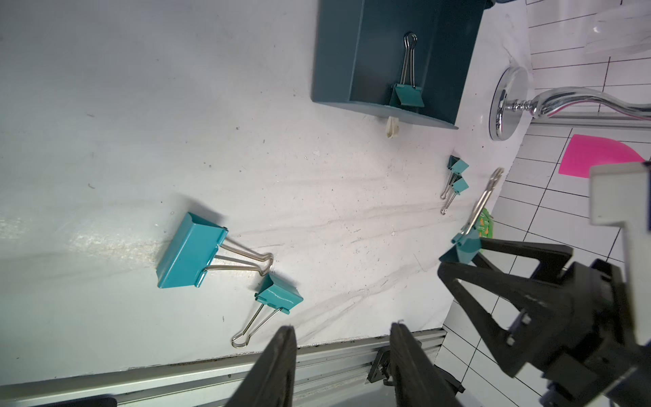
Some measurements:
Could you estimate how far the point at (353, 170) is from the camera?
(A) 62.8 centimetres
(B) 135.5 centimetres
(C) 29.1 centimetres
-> (C)
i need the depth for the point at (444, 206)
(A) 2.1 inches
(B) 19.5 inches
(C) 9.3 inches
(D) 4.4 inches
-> (B)
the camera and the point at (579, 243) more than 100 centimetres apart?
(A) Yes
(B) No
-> (B)
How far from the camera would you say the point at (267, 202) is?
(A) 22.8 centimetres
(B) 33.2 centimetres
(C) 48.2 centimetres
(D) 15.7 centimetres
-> (A)
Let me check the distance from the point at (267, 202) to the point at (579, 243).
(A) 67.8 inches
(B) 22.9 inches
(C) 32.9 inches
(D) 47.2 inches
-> (C)
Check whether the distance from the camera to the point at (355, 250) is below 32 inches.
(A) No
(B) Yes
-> (B)
